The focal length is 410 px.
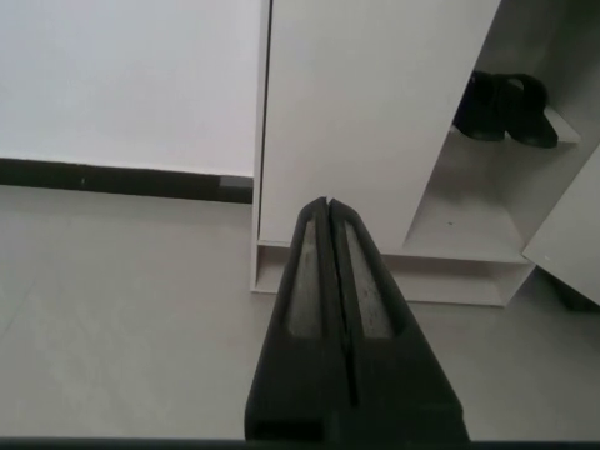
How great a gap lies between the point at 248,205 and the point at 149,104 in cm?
28.6

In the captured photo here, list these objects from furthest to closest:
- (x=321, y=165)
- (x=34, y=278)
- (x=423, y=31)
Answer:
1. (x=34, y=278)
2. (x=321, y=165)
3. (x=423, y=31)

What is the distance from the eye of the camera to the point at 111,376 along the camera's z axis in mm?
628

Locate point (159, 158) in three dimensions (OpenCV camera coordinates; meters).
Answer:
(-0.294, -0.140, 0.853)

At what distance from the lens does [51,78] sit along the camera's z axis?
74.3cm

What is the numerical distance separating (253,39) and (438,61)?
360 millimetres

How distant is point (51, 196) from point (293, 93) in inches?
25.98

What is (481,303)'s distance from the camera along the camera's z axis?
784 mm

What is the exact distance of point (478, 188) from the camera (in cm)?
83.4

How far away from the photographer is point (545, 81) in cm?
71.7

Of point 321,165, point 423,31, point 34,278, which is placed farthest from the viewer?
point 34,278

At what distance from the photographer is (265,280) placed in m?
0.75

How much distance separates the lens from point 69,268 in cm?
75.5

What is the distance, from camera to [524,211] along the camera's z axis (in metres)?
0.75

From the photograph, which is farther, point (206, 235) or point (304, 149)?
point (206, 235)

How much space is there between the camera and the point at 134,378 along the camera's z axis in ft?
2.06

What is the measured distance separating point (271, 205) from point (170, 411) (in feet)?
1.13

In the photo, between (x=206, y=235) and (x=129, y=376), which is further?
(x=206, y=235)

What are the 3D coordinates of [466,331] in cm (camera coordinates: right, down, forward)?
(30.5, 19.5, 75.0)

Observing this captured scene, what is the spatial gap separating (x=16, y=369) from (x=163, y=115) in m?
0.50

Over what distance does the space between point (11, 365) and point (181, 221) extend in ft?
1.25

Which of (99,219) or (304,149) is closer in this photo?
(304,149)

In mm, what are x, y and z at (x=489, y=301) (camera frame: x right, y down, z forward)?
(363, 147, 787)
